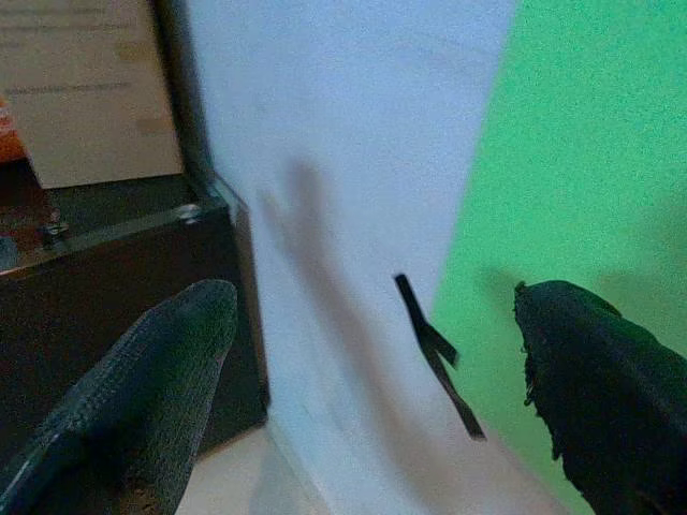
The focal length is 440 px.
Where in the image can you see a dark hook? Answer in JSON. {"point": [434, 354]}
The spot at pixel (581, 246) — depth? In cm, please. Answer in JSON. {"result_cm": 17.3}
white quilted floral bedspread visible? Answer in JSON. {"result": false}
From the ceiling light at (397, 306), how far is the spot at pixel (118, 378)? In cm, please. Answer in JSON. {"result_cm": null}
